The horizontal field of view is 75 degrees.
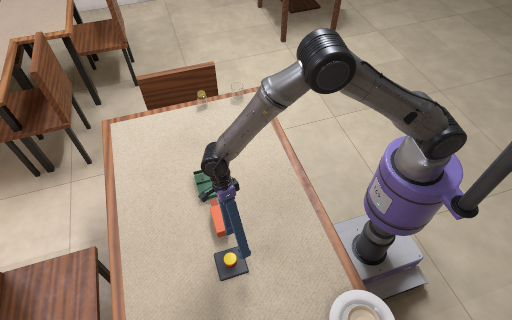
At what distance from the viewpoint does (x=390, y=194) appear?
51.47 inches

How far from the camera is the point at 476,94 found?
3.10m

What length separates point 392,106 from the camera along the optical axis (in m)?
0.93

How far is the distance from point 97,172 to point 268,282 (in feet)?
6.02

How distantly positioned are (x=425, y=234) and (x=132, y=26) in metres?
3.69

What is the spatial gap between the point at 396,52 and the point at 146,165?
2992 millimetres

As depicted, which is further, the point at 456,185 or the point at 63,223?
the point at 63,223

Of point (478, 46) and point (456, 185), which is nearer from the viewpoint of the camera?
point (456, 185)

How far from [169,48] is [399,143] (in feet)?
9.66

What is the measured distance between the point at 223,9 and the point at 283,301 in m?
3.76

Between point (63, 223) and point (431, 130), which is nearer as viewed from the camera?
point (431, 130)

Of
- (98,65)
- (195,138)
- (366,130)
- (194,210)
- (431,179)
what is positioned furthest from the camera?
(98,65)

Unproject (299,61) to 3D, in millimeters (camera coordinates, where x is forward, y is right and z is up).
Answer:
(807, 106, 239)

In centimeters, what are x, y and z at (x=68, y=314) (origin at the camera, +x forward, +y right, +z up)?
(150.3, -84.7, -69.8)

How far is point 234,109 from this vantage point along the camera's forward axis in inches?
75.50

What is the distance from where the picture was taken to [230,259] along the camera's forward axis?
131.1 cm

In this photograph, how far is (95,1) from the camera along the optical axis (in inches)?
159.80

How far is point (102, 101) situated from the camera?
307.7 cm

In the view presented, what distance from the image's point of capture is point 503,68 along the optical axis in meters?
3.34

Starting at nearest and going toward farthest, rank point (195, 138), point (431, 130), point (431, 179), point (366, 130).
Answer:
point (431, 130), point (431, 179), point (195, 138), point (366, 130)

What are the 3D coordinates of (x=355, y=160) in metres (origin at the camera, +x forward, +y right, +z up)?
(2.625, 0.785, -0.004)

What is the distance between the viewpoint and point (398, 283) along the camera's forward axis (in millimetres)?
1902

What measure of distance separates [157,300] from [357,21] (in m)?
3.77
